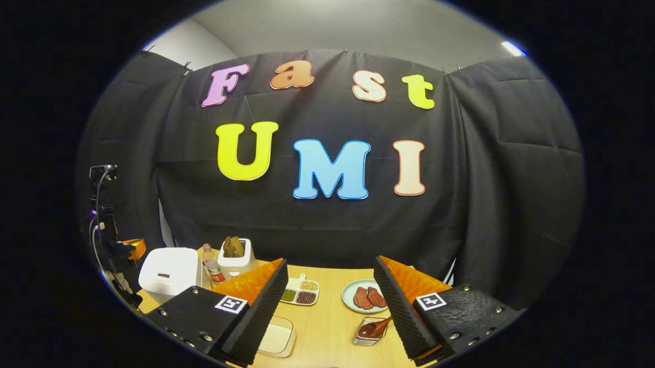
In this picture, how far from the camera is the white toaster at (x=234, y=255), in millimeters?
It's 510 millimeters away.
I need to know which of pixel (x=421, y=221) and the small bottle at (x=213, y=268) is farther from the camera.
Pixel (x=421, y=221) is deeper.
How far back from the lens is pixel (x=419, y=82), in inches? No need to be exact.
The depth is 30 inches.
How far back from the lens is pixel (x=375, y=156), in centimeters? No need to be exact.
It's 77 centimeters away.
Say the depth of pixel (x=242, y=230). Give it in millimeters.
Maybe 760 millimeters.
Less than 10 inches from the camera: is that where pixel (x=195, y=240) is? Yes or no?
No.
